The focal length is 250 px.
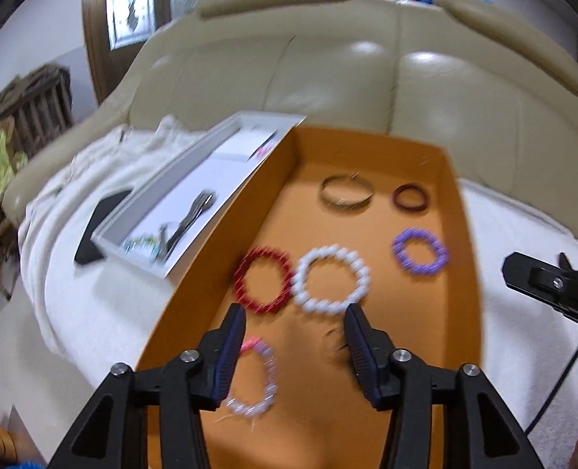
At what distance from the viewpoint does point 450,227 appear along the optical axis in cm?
20.7

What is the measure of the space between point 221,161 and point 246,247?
0.627ft

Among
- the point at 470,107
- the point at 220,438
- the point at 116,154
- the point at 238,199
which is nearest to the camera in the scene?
the point at 220,438

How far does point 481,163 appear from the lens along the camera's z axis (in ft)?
1.019

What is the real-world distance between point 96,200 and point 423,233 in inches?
18.90

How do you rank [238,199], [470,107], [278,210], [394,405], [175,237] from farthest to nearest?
[470,107]
[278,210]
[175,237]
[238,199]
[394,405]

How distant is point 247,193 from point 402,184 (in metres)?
0.200

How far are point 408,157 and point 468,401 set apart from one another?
28.8cm

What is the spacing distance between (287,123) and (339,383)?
1.278 ft

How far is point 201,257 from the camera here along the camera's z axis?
16.7 cm

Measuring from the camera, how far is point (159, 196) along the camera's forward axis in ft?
0.975

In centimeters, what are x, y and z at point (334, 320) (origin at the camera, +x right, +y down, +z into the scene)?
(3.5, 6.6, 17.8)

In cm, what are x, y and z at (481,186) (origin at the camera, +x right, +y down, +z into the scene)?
(32.9, -8.7, 32.1)

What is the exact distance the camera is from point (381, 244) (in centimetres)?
22.5

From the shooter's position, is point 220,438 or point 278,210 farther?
point 278,210

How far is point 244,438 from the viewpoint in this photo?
0.406 feet

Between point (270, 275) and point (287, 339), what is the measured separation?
2.43 inches

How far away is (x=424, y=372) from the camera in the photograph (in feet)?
0.204

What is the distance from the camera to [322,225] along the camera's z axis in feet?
0.814

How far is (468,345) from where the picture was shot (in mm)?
116

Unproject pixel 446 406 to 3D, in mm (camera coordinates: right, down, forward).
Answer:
(57, 62, 58)

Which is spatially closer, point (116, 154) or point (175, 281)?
point (175, 281)

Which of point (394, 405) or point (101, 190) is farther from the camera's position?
point (101, 190)
